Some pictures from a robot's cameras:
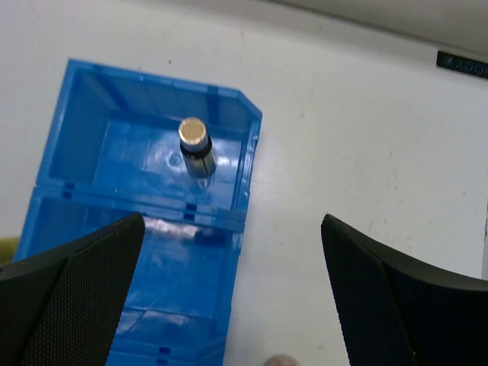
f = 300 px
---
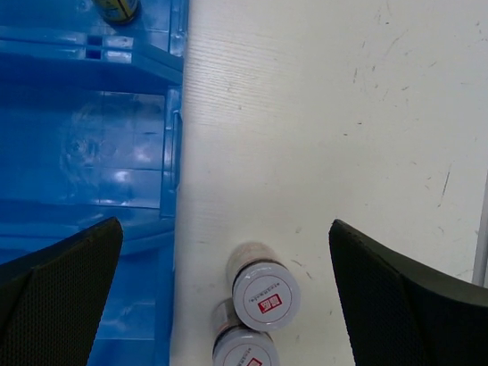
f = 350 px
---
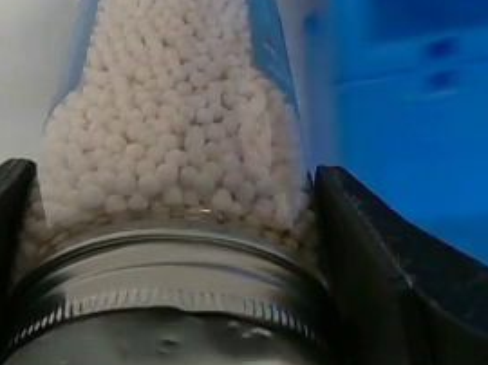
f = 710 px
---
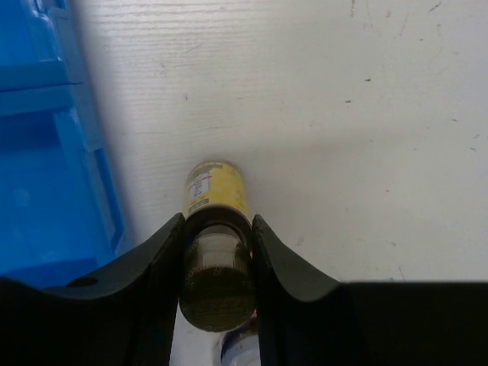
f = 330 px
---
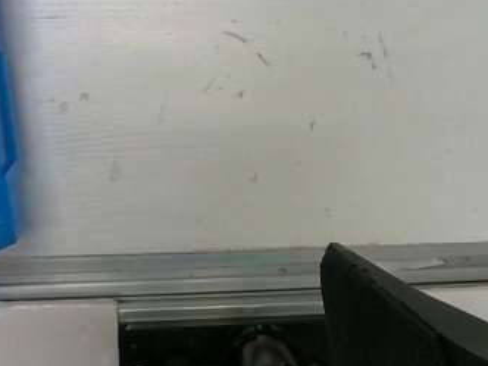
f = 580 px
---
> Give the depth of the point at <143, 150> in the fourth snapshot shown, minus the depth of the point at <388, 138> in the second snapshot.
-15.9 cm.
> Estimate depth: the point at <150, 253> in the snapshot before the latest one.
9.7 cm.
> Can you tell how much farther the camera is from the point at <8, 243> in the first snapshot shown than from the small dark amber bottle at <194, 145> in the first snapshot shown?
10.4 cm.
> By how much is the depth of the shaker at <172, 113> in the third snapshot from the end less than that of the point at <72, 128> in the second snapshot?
24.2 cm.
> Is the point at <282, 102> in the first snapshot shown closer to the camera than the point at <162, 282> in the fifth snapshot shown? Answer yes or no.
No.
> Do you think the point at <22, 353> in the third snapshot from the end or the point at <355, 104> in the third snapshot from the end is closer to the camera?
The point at <22, 353> in the third snapshot from the end.
